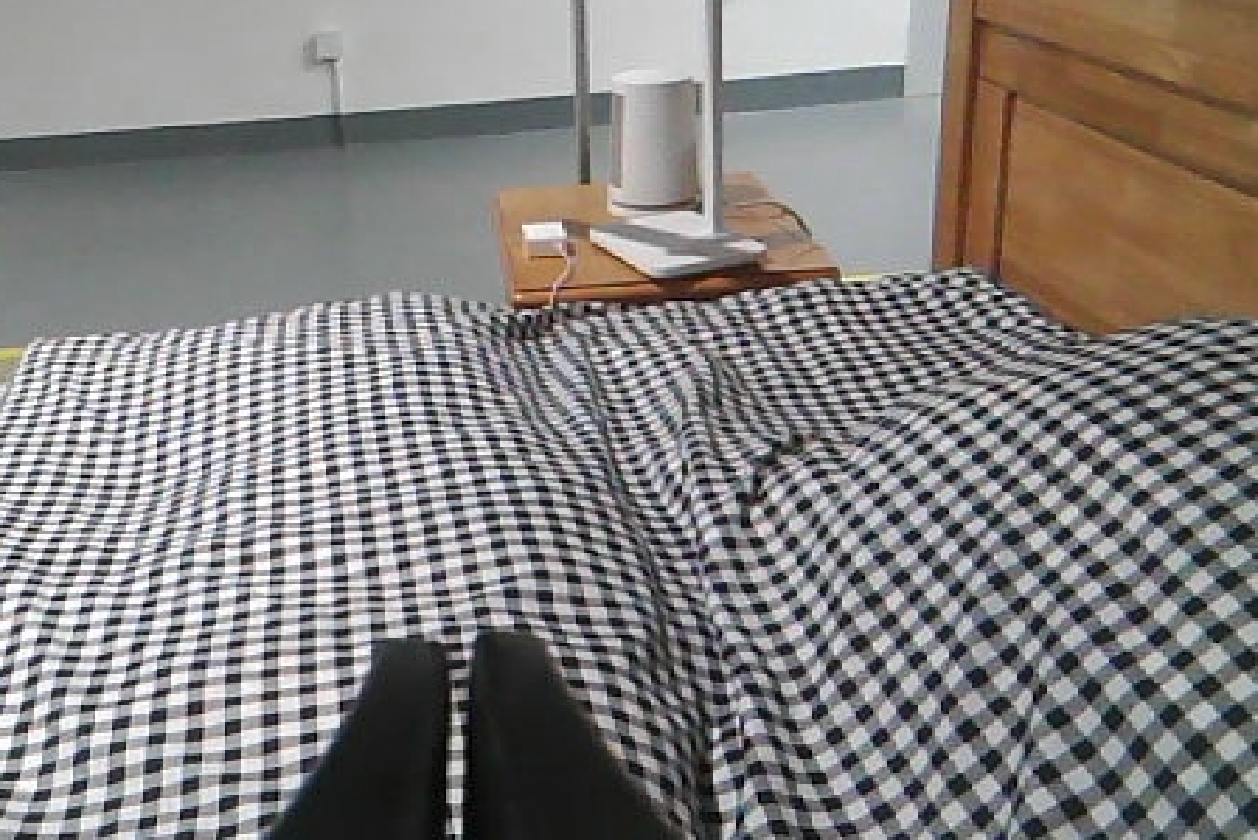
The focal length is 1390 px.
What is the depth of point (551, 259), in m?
1.767
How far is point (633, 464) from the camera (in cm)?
110.7
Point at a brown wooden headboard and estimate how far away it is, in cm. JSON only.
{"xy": [1149, 35], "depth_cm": 111.3}
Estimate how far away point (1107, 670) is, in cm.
69.4
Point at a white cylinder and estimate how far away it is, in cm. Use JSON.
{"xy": [652, 99], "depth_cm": 187.3}
